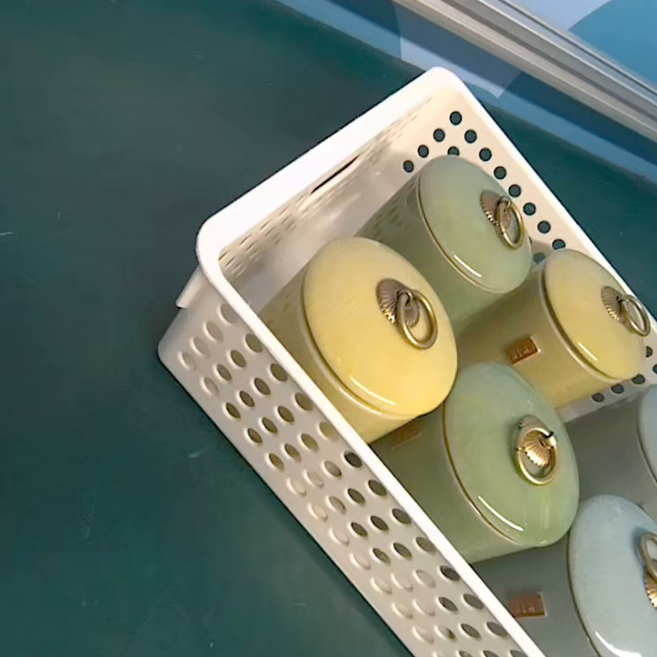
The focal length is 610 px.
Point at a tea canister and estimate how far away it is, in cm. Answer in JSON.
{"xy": [451, 223], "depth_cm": 29.5}
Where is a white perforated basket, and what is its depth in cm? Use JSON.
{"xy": [475, 636], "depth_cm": 25.5}
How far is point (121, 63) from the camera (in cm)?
34.6
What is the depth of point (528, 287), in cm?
32.6
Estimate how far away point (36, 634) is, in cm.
21.9
